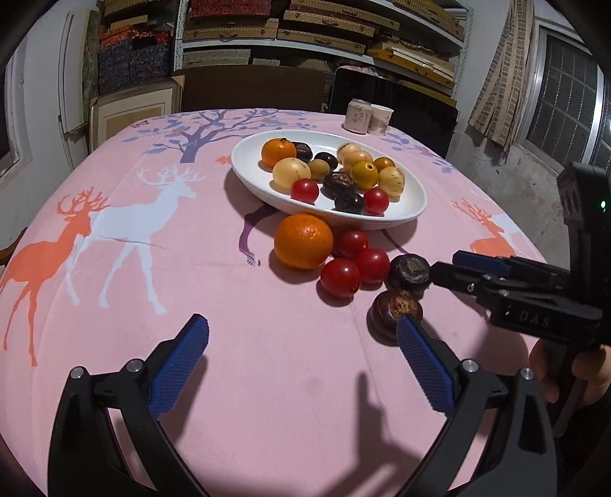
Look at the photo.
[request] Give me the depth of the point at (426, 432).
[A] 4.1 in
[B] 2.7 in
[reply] A
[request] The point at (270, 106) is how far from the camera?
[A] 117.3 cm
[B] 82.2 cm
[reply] A
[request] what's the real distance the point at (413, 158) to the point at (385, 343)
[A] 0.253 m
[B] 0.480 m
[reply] B
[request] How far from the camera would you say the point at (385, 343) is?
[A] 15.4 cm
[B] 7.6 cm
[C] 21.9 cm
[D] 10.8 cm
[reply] A
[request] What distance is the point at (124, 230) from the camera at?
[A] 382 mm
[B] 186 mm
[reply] B
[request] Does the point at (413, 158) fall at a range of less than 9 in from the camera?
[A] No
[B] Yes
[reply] A
